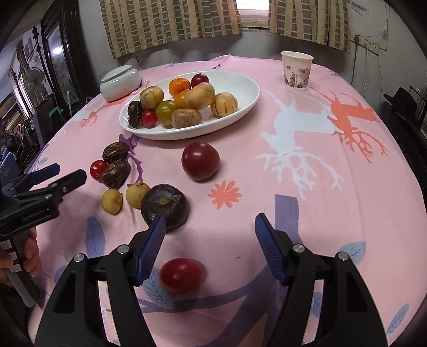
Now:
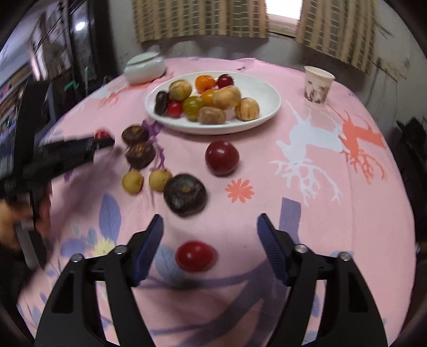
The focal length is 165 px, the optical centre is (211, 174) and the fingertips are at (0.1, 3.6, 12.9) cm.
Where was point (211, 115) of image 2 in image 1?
[184, 117]
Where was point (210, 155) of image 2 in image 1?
[186, 160]
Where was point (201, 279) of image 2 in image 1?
[193, 299]
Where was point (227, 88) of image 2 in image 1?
[198, 86]
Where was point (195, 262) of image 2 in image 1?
[183, 282]
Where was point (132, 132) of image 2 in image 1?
[109, 149]
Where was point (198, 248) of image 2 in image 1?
[184, 266]
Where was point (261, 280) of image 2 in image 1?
[262, 293]
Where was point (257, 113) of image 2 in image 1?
[235, 107]
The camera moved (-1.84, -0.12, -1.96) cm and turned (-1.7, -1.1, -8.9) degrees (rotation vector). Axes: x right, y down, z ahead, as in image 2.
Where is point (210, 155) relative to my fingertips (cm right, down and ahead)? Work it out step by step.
In image 1: (186, 160)
Lens distortion: small
Corrected for the turn = (186, 160) rotated by (1.7, 1.1, 8.9) degrees = (192, 152)
Disparity in x = 192 - 210 = -18 px
Pixels from centre = 192 - 211 = -19 px
Depth = (focal length * move right - pixels from centre * move ahead) / disparity = (165 * (-1.84) - (-19) * (-1.96)) / (-18) = (-303.6 - 37.24) / (-18) = -340.84 / (-18) = 18.9 cm
Right of the camera = (x - centre x) * depth / focal length = (210 - 211) * 18.9 / 165 = -0.1 cm
Down from the camera = (y - centre y) * depth / focal length = (155 - 174) * 18.9 / 165 = -2.2 cm
Offset = (right, down, depth) - fingertips = (-0.1, -2.2, 18.9) - (0.1, 3.6, 12.9) = (-0.2, -5.8, 6.0) cm
Between the fingers? no
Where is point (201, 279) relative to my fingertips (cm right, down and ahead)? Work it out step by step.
In image 1: (193, 299)
Lens distortion: too large to triangulate
Estimated depth: about 12.6 cm
Right of the camera: about -0.9 cm
Down from the camera: about 9.5 cm
Offset = (right, down, depth) - fingertips = (-0.9, 9.5, 12.6) - (0.1, 3.6, 12.9) = (-1.0, 5.9, -0.3) cm
Between the fingers? no
